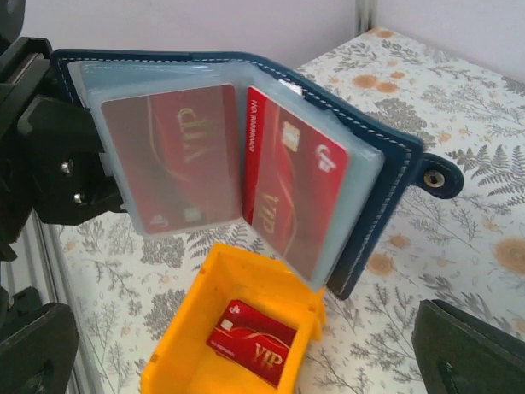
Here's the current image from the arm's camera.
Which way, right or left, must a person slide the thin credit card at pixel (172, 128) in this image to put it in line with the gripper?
Right.
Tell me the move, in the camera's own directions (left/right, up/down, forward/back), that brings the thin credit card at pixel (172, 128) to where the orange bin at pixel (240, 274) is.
Right: 0.03 metres, down: 0.11 metres, forward: 0.23 metres.
